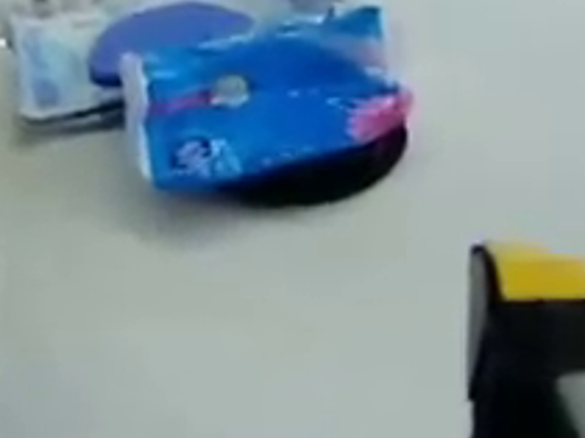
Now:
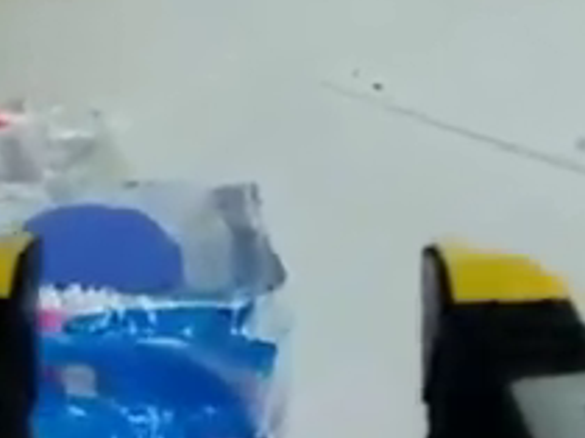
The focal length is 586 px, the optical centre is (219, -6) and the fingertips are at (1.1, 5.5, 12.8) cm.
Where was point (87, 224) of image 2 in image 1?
[149, 22]
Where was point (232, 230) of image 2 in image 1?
out of view
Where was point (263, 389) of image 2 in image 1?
[379, 50]
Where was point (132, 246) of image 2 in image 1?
[202, 22]
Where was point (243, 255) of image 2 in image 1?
out of view
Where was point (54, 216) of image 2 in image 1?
[117, 27]
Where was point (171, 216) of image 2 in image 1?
out of view
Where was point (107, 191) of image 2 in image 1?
out of view
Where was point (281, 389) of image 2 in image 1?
[395, 50]
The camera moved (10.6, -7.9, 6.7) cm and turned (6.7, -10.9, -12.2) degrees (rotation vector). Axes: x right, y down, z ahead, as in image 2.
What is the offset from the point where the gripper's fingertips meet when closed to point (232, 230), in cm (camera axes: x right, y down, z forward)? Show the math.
In image 1: out of view, so can't triangulate
Depth by eye ≈ 32.8 cm
Right of the camera ≈ 0.8 cm
Down from the camera ≈ 14.0 cm
From the fingertips = (right, down, depth) - fingertips = (0.8, 14.0, 32.8) - (1.1, 5.5, 12.8) = (-0.3, 8.5, 20.0) cm
If I closed now, would that point be between the fingertips? no
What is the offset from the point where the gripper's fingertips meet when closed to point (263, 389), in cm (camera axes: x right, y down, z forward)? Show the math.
In image 1: (379, 50)
Lens distortion: large, but it mostly cancels out here
With the camera's turn undone = (379, 50) rotated by (-6.7, 10.9, 12.2) degrees = (486, 175)
Disparity in x = 486 - 263 = 223 px
Pixels from centre = 486 - 219 = 267 px
Depth = (focal length * move right - pixels from centre * move ahead) / disparity = (586 * 10.6 - 267 * 6.7) / 223 = (6211.6 - 1788.9) / 223 = 4422.7 / 223 = 19.8 cm
Right of the camera ≈ 1.8 cm
Down from the camera ≈ 16.0 cm
From the fingertips = (right, down, depth) - fingertips = (1.8, 16.0, 19.8) - (1.1, 5.5, 12.8) = (0.7, 10.5, 7.0) cm
If I closed now, would that point be between the fingertips? no
